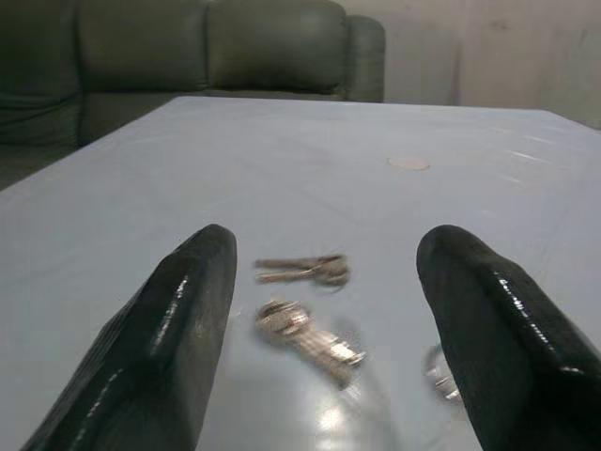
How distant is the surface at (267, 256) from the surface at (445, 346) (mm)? 157
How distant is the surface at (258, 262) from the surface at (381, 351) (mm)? 91
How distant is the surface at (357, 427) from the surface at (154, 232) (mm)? 182
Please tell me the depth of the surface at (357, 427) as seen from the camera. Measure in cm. 13.8
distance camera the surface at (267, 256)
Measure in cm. 23.5
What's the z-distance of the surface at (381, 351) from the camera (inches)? 6.7
